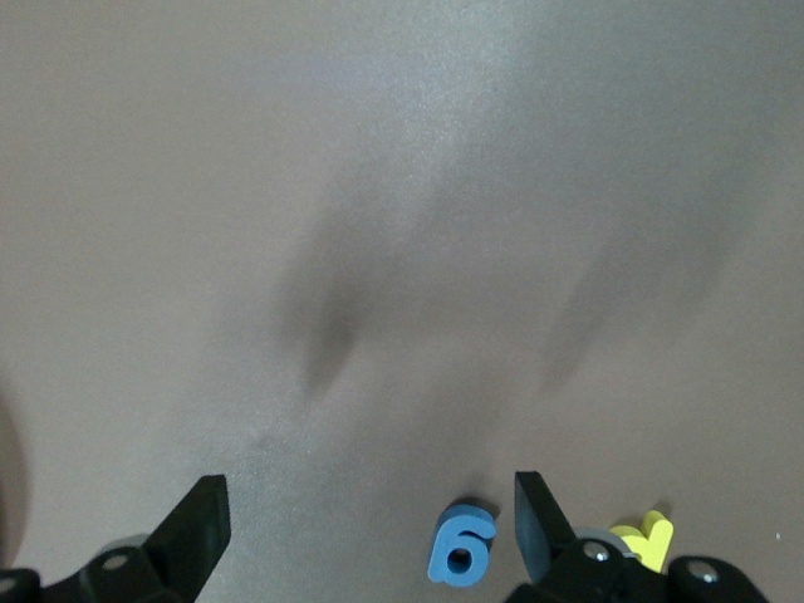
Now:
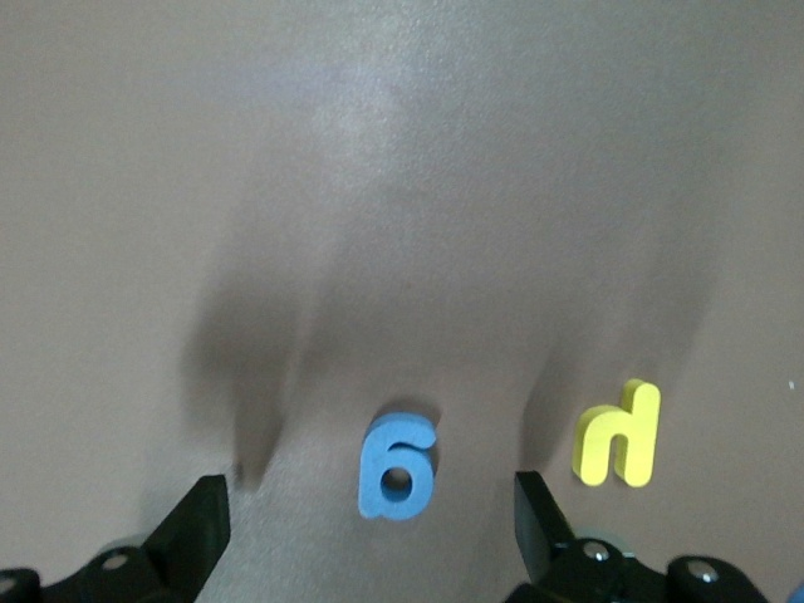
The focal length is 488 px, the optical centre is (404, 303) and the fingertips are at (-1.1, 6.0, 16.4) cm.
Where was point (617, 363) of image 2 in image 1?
[640, 491]
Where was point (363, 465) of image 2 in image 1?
[437, 543]
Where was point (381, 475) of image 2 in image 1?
[449, 552]
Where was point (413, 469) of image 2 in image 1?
[475, 552]
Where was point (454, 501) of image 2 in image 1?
[498, 577]
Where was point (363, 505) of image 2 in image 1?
[431, 572]
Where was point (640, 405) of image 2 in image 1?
[656, 534]
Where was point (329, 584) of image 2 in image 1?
out of view
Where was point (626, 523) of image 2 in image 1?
out of view
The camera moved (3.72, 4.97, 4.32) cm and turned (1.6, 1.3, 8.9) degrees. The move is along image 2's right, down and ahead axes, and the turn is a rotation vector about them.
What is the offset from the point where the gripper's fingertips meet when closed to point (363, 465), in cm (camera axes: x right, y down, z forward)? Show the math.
In image 1: (437, 543)
Lens distortion: small
Corrected for the turn = (437, 543) rotated by (-1.6, -1.3, -8.9) degrees = (465, 552)
Shift in x = 465 − 363 = 102 px
Pixels from centre = 465 − 404 = 61 px
Depth = (focal length × move right − pixels from centre × move ahead) ÷ shift = (488 × 3.72 − 61 × 4.32) ÷ 102 = (1815.36 − 263.52) ÷ 102 = 1551.84 ÷ 102 = 15.2 cm
Right of the camera = (x − centre x) × depth ÷ focal length = (363 − 404) × 15.2 ÷ 488 = -1.3 cm
Down from the camera = (y − centre y) × depth ÷ focal length = (465 − 303) × 15.2 ÷ 488 = 5.0 cm
From the fingertips = (right, down, depth) − fingertips = (-1.3, 5.0, 15.2) − (-1.1, 6.0, 16.4) = (-0.2, -1.0, -1.2) cm
Between the fingers? yes
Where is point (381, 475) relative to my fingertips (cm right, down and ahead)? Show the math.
In image 1: (449, 552)
Lens distortion: small
Corrected for the turn = (449, 552) rotated by (-1.6, -1.3, -8.9) degrees = (478, 559)
Shift in x = 478 − 381 = 97 px
Pixels from centre = 478 − 404 = 74 px
Depth = (focal length × move right − pixels from centre × move ahead) ÷ shift = (488 × 3.72 − 74 × 4.32) ÷ 97 = (1815.36 − 319.68) ÷ 97 = 1495.68 ÷ 97 = 15.4 cm
Right of the camera = (x − centre x) × depth ÷ focal length = (381 − 404) × 15.4 ÷ 488 = -0.7 cm
Down from the camera = (y − centre y) × depth ÷ focal length = (475 − 303) × 15.4 ÷ 488 = 5.4 cm
From the fingertips = (right, down, depth) − fingertips = (-0.7, 5.4, 15.4) − (-1.1, 6.0, 16.4) = (0.4, -0.6, -1.0) cm
Between the fingers? yes
